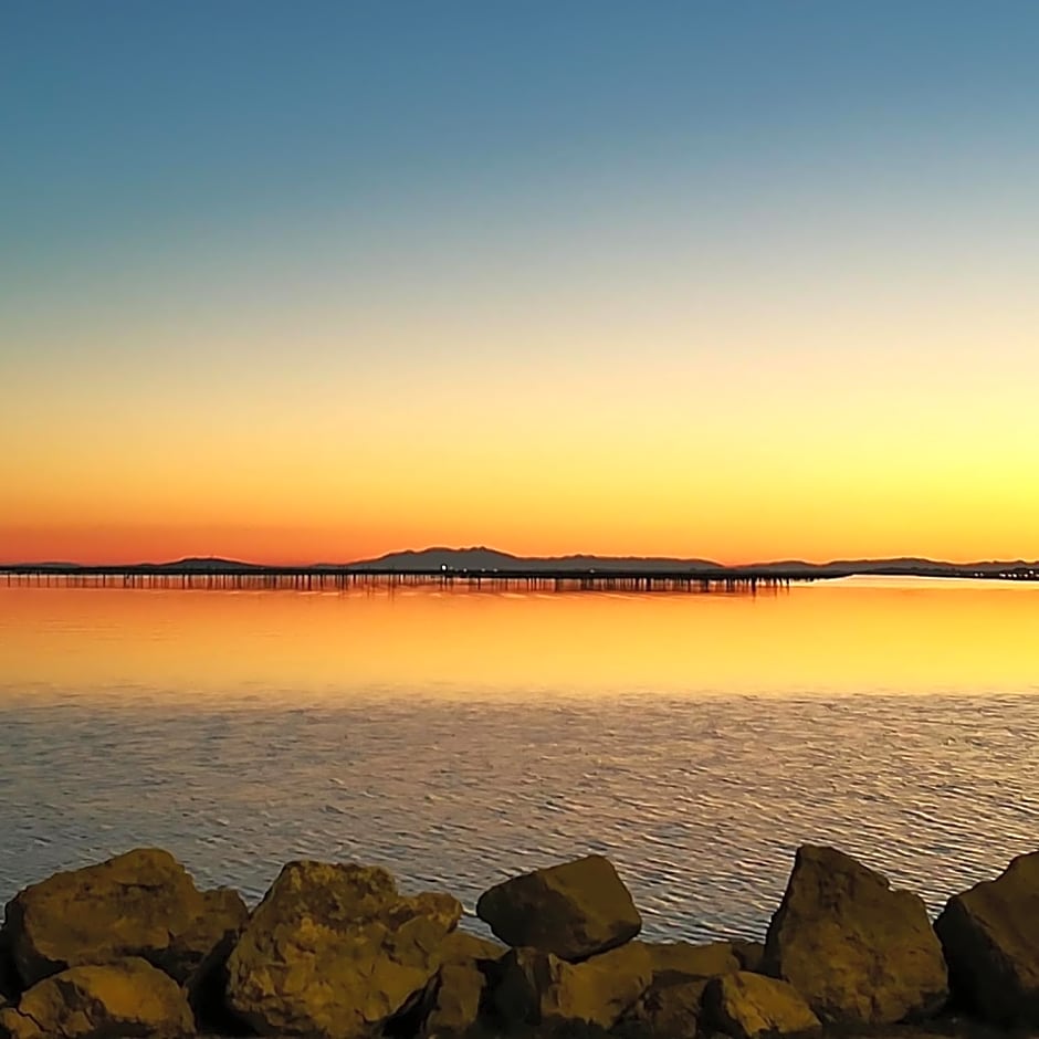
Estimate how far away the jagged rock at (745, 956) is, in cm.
1096.9
